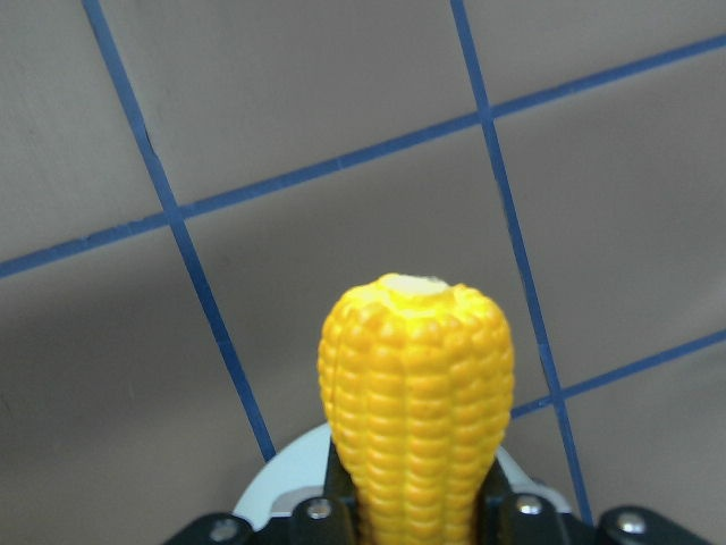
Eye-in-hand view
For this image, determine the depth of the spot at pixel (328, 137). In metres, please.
0.379 m
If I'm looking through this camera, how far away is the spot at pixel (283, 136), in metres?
0.373 m
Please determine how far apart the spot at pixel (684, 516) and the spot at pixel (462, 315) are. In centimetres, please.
51.0 cm
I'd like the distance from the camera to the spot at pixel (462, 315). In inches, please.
4.6 in
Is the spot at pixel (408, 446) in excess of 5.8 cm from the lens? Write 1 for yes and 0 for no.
1
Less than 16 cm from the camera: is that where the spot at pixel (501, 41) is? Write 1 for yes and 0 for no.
0
